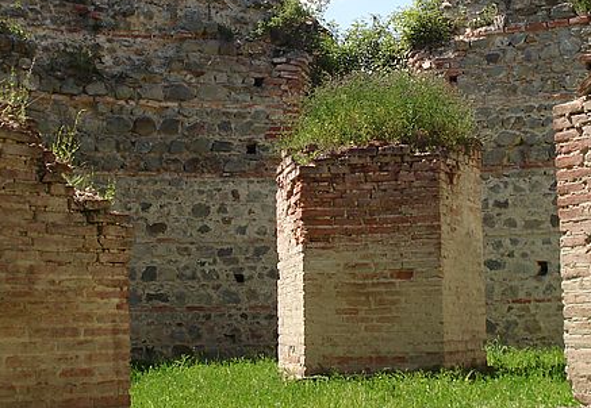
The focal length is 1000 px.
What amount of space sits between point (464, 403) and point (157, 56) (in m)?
9.30

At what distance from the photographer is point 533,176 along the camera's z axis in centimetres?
1534

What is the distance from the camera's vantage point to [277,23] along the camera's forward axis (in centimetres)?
1646

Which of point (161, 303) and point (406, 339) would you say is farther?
point (161, 303)

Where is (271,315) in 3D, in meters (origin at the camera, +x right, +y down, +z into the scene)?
(-0.36, 1.70, 15.43)

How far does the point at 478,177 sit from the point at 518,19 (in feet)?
14.8

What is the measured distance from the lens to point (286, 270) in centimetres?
1212

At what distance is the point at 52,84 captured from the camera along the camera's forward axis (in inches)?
615

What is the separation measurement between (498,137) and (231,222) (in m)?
4.42

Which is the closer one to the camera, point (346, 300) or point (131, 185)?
point (346, 300)

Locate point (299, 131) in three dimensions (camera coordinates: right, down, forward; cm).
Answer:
(5, -91, 1255)

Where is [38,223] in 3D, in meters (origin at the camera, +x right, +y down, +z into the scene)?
(-1.89, 0.14, 7.57)

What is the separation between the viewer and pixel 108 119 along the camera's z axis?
15.8m

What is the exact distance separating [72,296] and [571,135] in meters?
3.92

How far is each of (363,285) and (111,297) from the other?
3.91 metres

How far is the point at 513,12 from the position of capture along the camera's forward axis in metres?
15.9

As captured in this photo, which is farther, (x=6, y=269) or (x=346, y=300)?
(x=346, y=300)

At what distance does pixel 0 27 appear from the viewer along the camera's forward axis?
50.7ft

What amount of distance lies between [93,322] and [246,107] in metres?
8.73

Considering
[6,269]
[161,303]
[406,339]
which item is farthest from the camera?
[161,303]

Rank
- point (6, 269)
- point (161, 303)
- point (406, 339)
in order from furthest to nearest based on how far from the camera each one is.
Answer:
point (161, 303)
point (406, 339)
point (6, 269)

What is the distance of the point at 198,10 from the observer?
16.5 m

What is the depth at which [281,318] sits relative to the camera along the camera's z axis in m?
12.3
